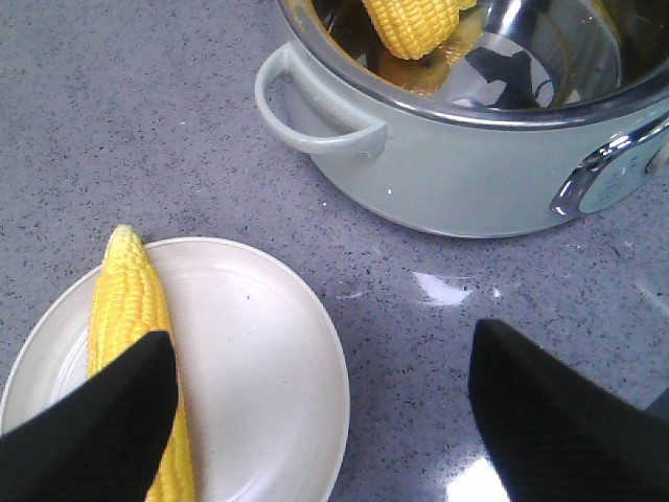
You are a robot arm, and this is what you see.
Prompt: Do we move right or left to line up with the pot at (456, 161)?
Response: Right.

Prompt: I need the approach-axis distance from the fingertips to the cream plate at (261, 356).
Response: About 16.7 centimeters.

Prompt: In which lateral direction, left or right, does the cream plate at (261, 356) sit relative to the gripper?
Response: Left.

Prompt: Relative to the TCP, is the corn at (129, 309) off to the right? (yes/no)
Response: No.

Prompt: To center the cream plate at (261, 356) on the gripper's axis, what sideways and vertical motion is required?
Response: 3.4 centimeters to the left, 11.7 centimeters down.

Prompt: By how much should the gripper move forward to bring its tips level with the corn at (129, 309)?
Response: About 15.5 centimeters.

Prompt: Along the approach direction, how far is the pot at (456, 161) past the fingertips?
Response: About 14.3 centimeters.

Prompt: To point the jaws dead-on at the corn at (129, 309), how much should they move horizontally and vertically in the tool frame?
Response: 10.5 centimeters to the left, 7.6 centimeters down.

